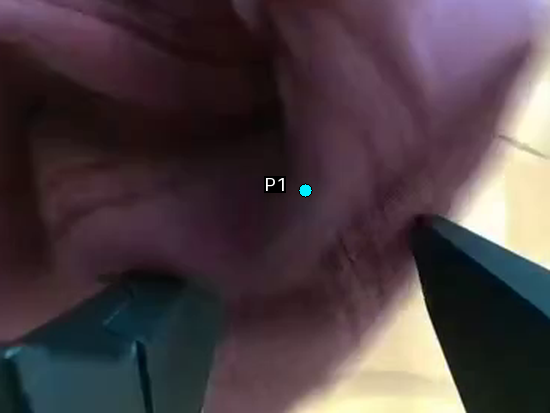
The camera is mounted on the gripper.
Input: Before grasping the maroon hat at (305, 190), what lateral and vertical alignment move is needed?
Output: left: 0.7 cm, then up: 1.9 cm
